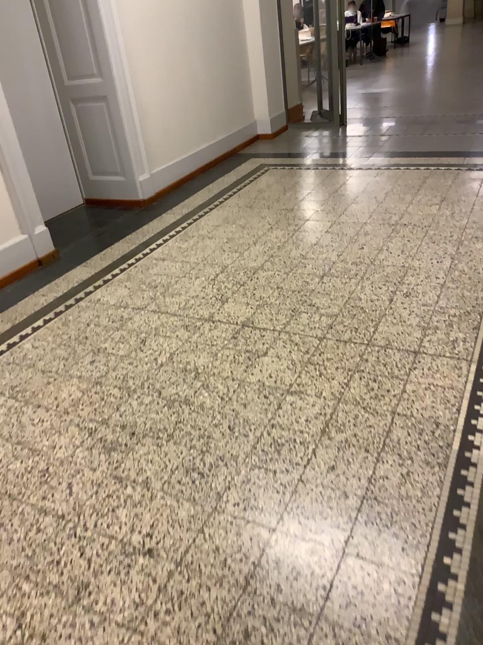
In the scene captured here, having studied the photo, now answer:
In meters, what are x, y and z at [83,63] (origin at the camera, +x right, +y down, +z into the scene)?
(-1.20, -1.92, 4.08)

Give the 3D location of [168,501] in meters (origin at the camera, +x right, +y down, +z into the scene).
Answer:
(-0.22, 0.58, 1.67)

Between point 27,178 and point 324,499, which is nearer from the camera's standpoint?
point 324,499

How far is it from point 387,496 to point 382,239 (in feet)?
6.71

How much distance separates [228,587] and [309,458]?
509 millimetres

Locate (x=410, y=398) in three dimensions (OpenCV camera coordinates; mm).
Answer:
(625, 304, 1969)

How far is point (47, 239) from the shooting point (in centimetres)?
367

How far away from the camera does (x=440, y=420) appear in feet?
6.03

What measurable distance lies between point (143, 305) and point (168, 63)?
2.75m

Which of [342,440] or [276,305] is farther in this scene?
[276,305]

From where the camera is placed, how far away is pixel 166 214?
423cm

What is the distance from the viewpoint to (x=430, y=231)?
10.9ft

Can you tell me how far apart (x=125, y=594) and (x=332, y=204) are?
10.5ft

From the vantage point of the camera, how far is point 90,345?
258 cm

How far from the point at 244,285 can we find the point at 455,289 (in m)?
1.09

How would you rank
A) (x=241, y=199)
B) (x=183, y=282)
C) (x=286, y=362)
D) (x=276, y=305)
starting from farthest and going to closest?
1. (x=241, y=199)
2. (x=183, y=282)
3. (x=276, y=305)
4. (x=286, y=362)

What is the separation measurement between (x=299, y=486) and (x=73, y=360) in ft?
4.26

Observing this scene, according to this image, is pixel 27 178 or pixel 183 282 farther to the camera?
pixel 27 178

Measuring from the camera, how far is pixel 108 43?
400 cm

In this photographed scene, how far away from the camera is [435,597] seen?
1309mm

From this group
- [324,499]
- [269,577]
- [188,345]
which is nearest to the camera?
[269,577]

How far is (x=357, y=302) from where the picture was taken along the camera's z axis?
265 cm

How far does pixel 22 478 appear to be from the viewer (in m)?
1.83
